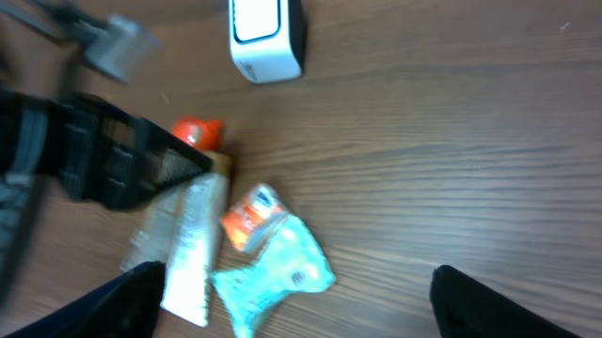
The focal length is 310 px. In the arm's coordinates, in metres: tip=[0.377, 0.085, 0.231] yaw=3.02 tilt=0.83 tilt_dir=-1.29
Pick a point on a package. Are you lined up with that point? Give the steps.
Package: pixel (289, 270)
Where the gripper would land if lowered vertically: (392, 271)
Offset right in the image ≈ -0.101 m
Offset up in the image ≈ 0.000 m
Image right, in the arm's axes = (cos(yaw), sin(yaw)) = (cos(3.02), sin(3.02)) = (-0.993, 0.121)
Image up, in the arm's axes = (-sin(yaw), cos(yaw)) = (-0.121, -0.993)
Move = offset right × image right + offset up × image up = -0.101 × (-0.993, 0.121) + 0.000 × (-0.121, -0.993) = (0.100, -0.012) m
New position = tip + move = (0.377, 0.085) + (0.100, -0.012) = (0.477, 0.073) m
Length of the move = √(0.100² + (-0.012)²) = 0.101 m
Lined up (within 0.02 m)? 0.101 ≥ 0.02, so no
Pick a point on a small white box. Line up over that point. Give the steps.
Small white box: pixel (268, 26)
Where the gripper would land if lowered vertically: (392, 271)
Offset right in the image ≈ -0.120 m
Offset up in the image ≈ 0.294 m
Image right, in the arm's axes = (cos(yaw), sin(yaw)) = (cos(3.02), sin(3.02)) = (-0.993, 0.121)
Image up, in the arm's axes = (-sin(yaw), cos(yaw)) = (-0.121, -0.993)
Move = offset right × image right + offset up × image up = -0.120 × (-0.993, 0.121) + 0.294 × (-0.121, -0.993) = (0.084, -0.306) m
New position = tip + move = (0.377, 0.085) + (0.084, -0.306) = (0.461, -0.221) m
Length of the move = √(0.084² + (-0.306)²) = 0.317 m
Lined up before moving (within 0.02 m)? 0.317 ≥ 0.02, so no
